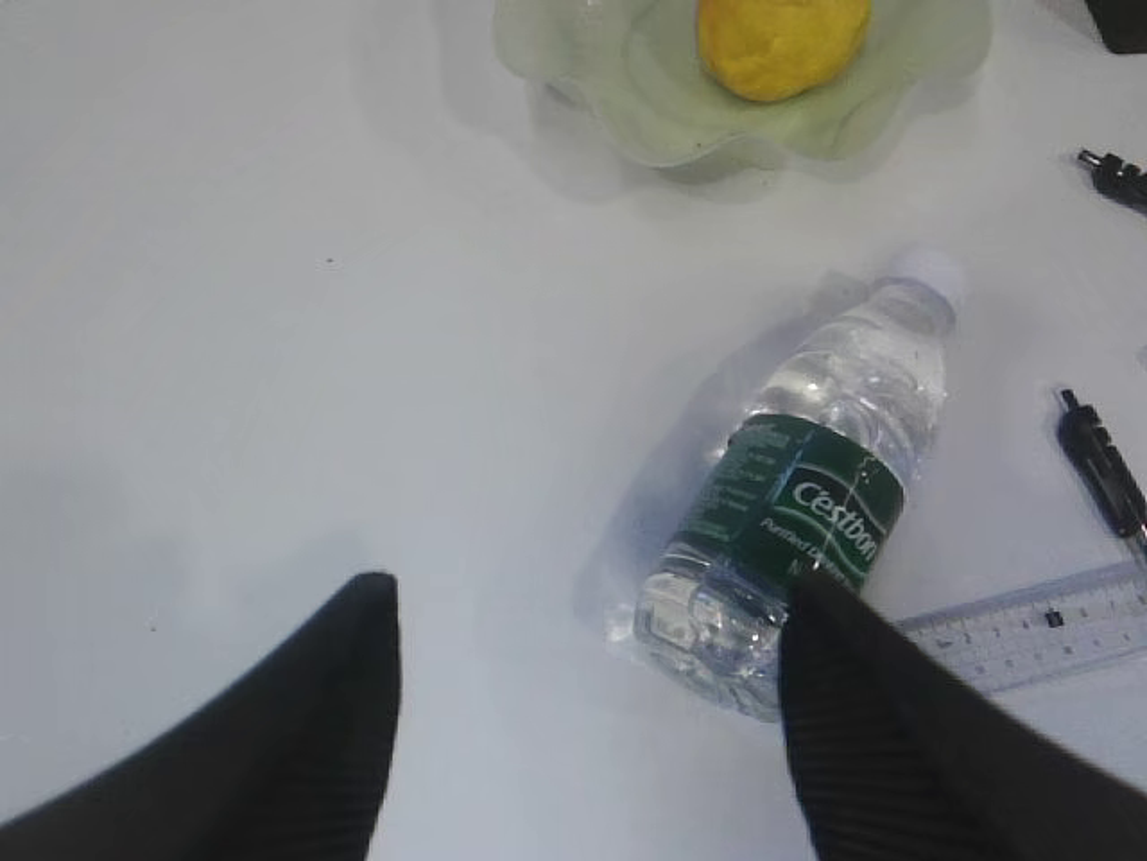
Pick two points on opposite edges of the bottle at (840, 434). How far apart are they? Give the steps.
True size ≈ 18.0 cm
Endpoints: (691, 688), (946, 257)
Apparent size = √((946 - 691)² + (688 - 257)²) = 501 px
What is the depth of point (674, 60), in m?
0.423
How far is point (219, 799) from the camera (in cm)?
6.9
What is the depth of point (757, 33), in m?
0.370
